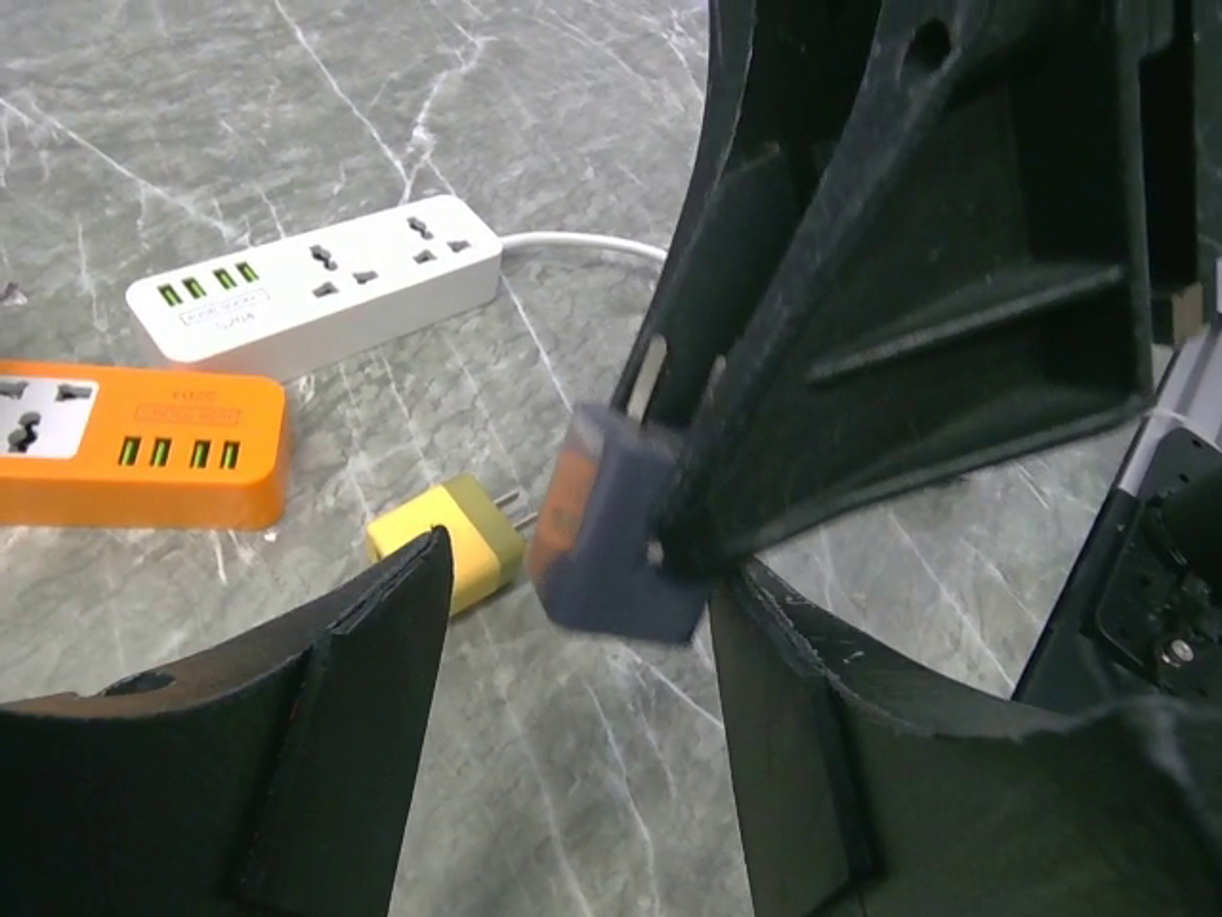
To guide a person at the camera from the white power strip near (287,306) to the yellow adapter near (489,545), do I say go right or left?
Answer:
right
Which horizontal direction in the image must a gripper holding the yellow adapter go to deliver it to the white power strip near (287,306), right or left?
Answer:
left
